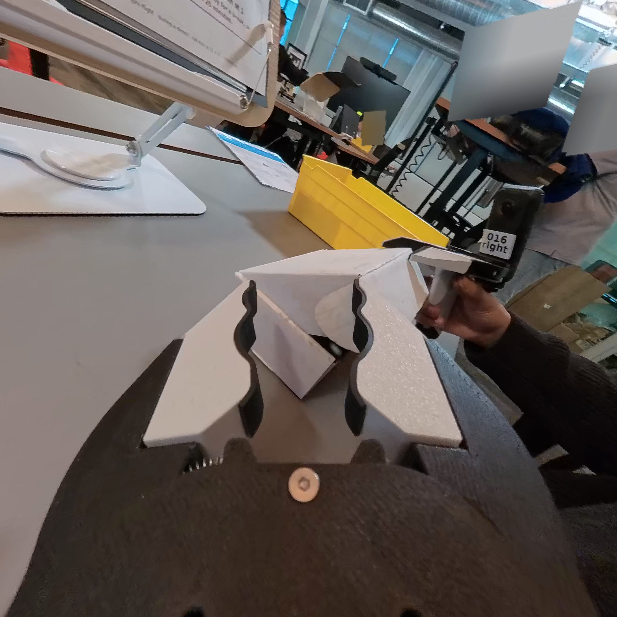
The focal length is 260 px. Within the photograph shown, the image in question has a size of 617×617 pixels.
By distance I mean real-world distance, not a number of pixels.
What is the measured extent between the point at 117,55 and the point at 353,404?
0.878 feet

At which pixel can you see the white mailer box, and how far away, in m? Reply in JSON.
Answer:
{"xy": [320, 283], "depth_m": 0.170}

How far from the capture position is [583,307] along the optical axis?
10.847 ft

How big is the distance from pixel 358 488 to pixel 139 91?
15.138 ft

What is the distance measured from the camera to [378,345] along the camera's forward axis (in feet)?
0.294

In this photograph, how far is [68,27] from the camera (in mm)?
154

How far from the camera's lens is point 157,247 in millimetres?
263

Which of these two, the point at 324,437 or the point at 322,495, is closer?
the point at 322,495

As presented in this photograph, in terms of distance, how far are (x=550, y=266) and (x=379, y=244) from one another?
1.881 m

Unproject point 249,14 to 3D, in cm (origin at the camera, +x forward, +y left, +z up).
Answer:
(25.5, 5.8, 28.9)

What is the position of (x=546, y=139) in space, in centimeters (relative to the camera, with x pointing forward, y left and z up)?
(119.7, -110.1, 77.9)

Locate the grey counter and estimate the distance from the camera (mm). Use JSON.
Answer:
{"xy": [100, 283], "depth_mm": 203}

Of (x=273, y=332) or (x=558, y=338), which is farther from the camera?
(x=558, y=338)

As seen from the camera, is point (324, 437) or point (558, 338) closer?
point (324, 437)

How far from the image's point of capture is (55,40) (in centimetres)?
15.8

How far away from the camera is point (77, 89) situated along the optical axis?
2.334 metres

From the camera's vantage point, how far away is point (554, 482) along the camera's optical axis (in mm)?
281

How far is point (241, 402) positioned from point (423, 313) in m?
0.311

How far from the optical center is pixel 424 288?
0.229m
